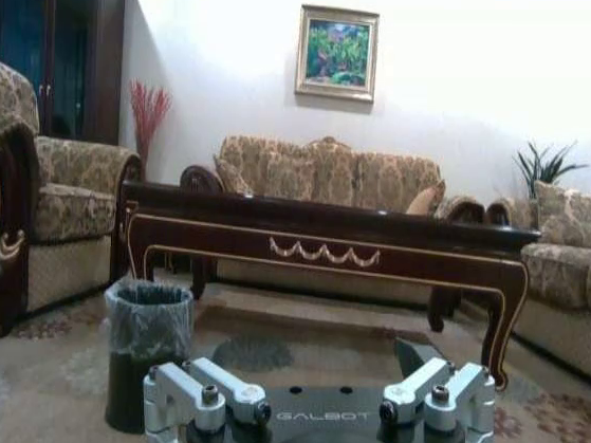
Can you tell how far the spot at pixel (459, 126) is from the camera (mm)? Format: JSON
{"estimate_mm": 3358}
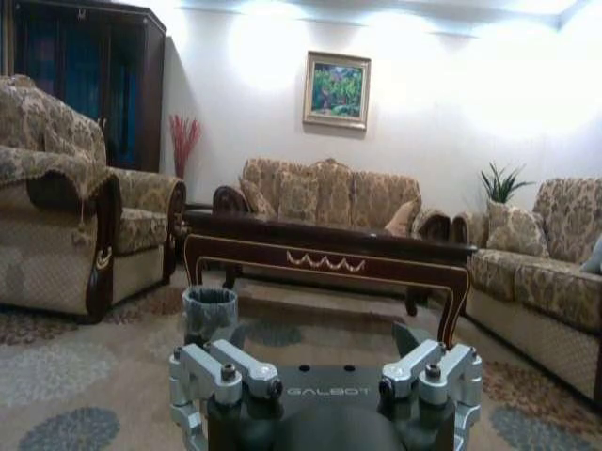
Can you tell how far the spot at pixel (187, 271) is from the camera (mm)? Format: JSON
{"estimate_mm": 1789}
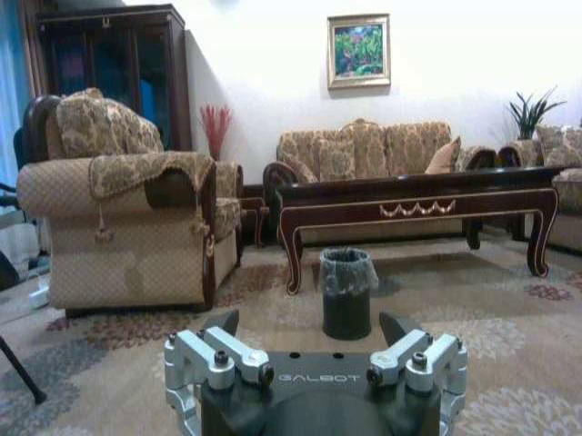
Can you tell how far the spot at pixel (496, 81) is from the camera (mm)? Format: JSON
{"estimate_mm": 3616}
